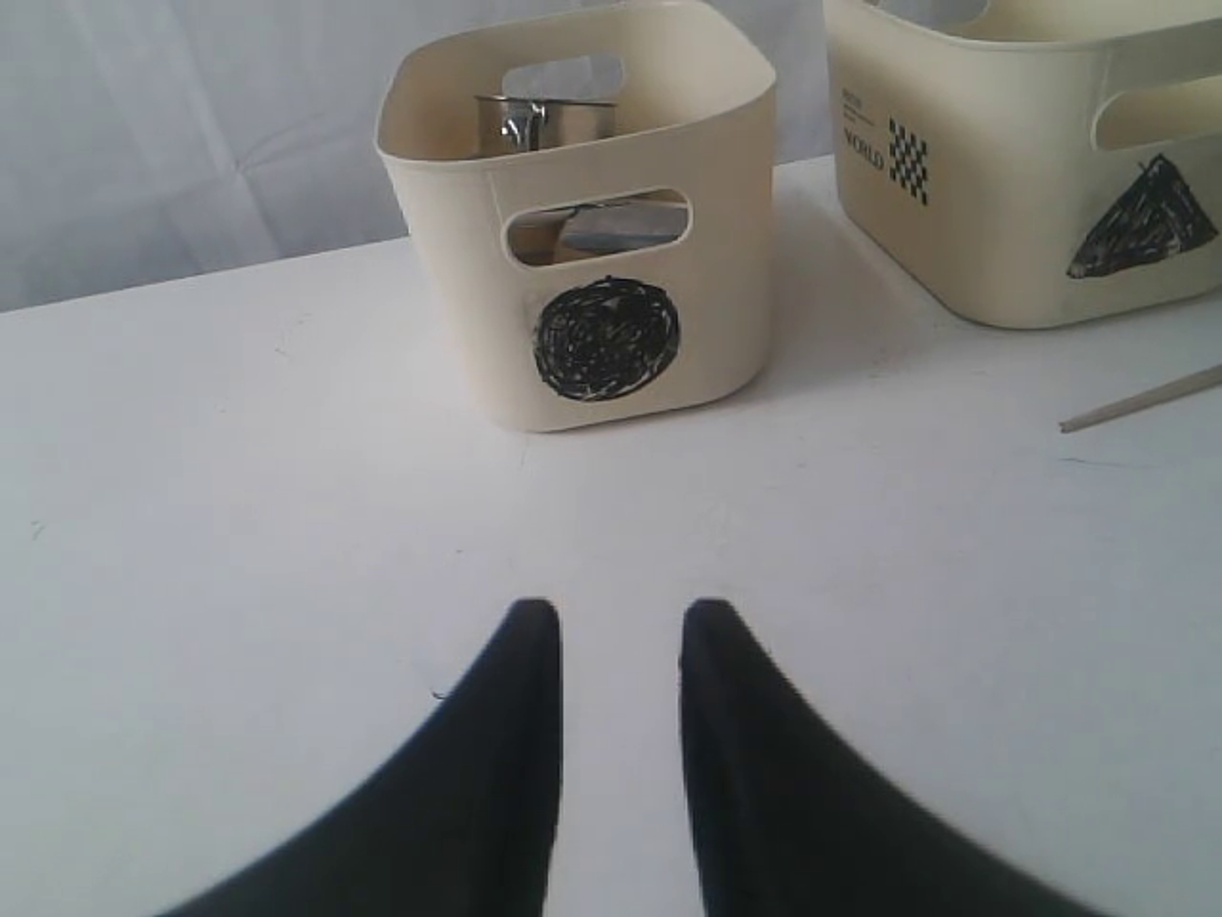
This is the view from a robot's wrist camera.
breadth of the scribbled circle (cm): 7.2
